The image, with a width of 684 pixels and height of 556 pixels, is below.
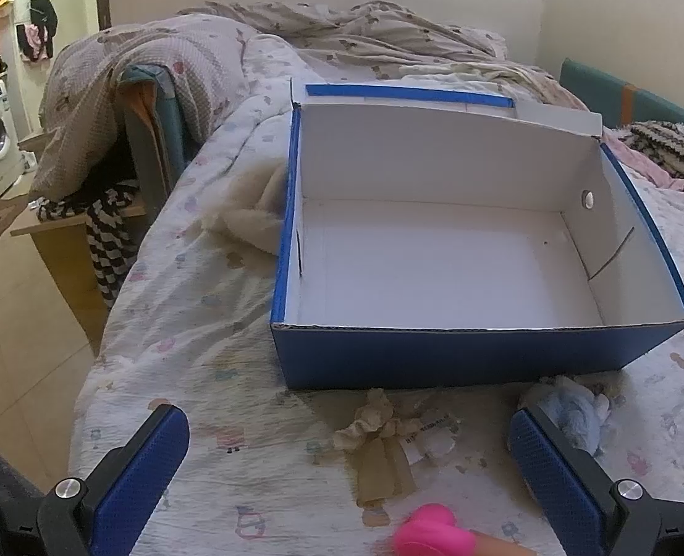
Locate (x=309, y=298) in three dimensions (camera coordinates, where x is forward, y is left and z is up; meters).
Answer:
(0.353, 0.030, -0.019)

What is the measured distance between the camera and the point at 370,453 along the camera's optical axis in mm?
250

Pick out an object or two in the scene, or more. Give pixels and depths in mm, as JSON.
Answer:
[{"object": "pink toy", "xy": [432, 539], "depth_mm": 168}, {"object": "beige plush", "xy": [379, 443], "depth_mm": 256}]

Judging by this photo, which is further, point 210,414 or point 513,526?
point 210,414

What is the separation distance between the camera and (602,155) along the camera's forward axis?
0.333 m

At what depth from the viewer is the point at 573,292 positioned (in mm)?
362

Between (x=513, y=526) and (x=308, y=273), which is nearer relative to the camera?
(x=513, y=526)

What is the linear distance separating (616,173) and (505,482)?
322 millimetres

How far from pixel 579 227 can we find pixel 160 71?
627 mm

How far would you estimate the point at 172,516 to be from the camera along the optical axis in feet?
0.654

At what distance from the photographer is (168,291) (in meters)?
0.353

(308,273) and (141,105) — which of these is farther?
(141,105)

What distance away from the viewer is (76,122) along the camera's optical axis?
0.513 m

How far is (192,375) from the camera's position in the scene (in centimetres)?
29.4

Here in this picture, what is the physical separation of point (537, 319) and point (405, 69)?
1152mm

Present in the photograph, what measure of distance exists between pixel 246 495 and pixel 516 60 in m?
2.127

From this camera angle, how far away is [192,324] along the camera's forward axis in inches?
13.37

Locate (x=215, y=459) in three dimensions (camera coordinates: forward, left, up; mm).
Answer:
(240, 91, -129)
